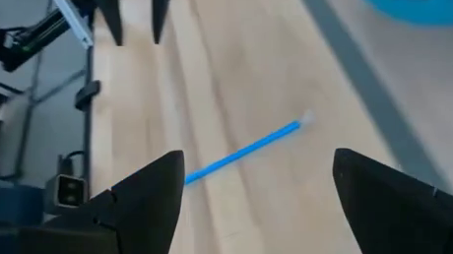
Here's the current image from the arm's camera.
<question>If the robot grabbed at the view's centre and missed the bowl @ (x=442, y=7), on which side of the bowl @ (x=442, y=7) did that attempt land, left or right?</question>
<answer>Left.</answer>
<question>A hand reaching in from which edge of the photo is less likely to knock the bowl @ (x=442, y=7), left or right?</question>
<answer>Left.</answer>
